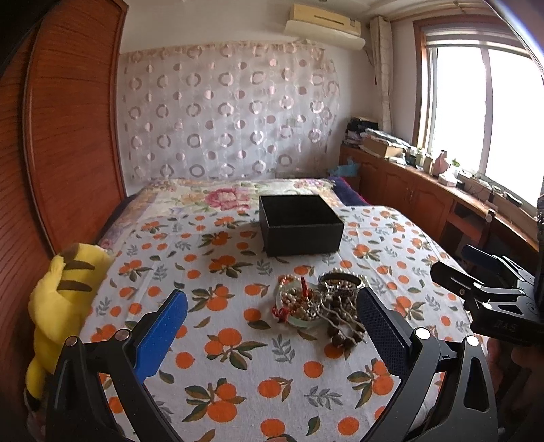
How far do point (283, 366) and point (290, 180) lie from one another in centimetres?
140.2

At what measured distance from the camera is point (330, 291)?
9.80 inches

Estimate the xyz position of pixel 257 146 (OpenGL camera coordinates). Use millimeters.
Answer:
(-147, 882, -2035)

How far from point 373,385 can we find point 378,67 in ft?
8.338

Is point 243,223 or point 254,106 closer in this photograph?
point 243,223

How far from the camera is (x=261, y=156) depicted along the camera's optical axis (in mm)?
2102

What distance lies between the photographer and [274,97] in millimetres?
1786

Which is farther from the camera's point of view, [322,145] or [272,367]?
[322,145]

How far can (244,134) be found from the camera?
1.940 metres

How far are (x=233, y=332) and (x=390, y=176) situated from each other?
69.80 inches

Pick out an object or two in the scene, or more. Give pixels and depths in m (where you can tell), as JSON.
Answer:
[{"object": "yellow striped plush toy", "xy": [65, 292]}, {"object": "wooden wardrobe", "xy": [68, 136]}, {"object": "orange-print cloth", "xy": [238, 343], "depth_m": 0.205}, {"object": "open black box", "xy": [299, 224]}]

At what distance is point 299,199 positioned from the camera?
42.4 centimetres

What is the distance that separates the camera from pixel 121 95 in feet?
4.460

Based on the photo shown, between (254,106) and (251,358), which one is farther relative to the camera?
(254,106)

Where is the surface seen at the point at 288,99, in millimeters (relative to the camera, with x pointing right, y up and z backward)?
(169, 1336, -1818)

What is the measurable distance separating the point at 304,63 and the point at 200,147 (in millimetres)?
1406

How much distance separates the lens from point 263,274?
0.995 ft

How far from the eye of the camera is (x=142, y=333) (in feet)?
0.213
